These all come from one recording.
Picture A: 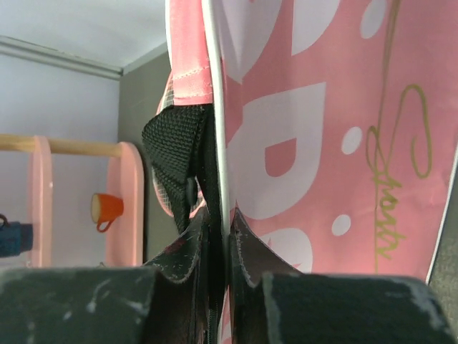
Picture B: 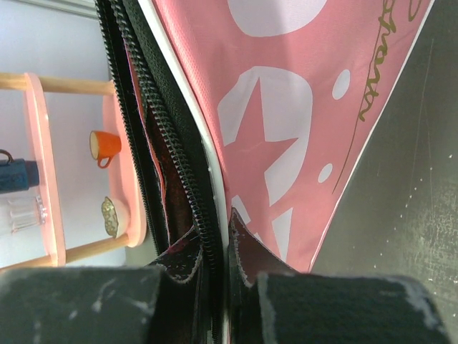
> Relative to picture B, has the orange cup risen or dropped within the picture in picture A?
Dropped.
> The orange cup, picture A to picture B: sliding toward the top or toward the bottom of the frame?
Toward the top.
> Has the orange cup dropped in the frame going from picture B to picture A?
Yes.
